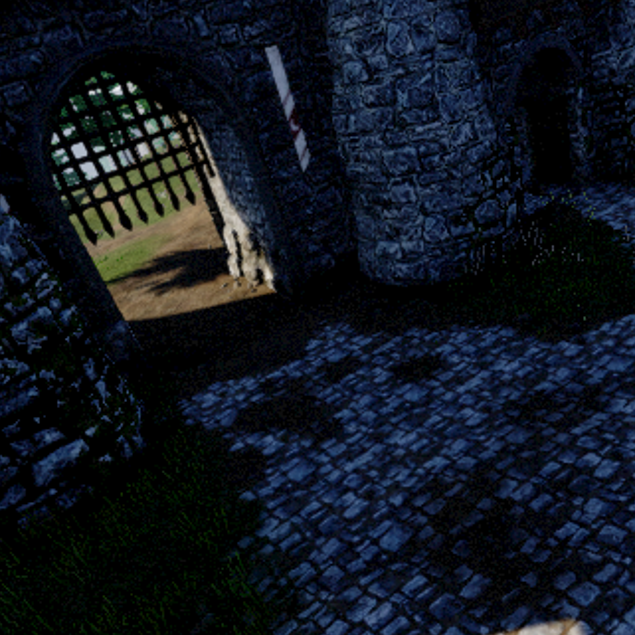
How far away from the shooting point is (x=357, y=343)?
14887mm

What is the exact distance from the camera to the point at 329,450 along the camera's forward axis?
1153 centimetres

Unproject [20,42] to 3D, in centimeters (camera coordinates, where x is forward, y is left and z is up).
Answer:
(1479, 560, 518)

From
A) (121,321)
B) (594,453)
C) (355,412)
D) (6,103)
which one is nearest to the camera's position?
(594,453)

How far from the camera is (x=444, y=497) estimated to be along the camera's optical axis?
30.1 ft

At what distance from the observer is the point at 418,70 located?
14882 millimetres

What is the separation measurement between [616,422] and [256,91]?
1229 centimetres

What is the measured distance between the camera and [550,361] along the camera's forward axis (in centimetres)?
1191

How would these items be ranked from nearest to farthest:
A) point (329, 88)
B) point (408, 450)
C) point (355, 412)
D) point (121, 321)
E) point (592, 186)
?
point (408, 450) → point (355, 412) → point (121, 321) → point (329, 88) → point (592, 186)

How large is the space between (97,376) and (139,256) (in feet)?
51.3

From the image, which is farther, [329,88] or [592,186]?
[592,186]

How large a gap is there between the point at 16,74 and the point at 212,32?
4352 millimetres

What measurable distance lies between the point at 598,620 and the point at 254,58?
1517 cm

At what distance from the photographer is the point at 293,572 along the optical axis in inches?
357

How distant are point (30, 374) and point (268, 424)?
4.17 m

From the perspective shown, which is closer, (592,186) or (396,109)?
(396,109)

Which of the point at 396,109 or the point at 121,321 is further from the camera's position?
the point at 121,321

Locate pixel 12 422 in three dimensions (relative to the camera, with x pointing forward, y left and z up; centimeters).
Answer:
(1196, 518, -196)

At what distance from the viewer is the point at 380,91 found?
50.3ft

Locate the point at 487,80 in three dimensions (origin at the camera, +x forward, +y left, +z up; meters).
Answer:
(16.97, -4.50, 5.95)

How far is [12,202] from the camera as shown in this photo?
15190mm

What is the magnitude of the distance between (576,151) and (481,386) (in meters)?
11.2

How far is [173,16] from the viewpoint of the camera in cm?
1613
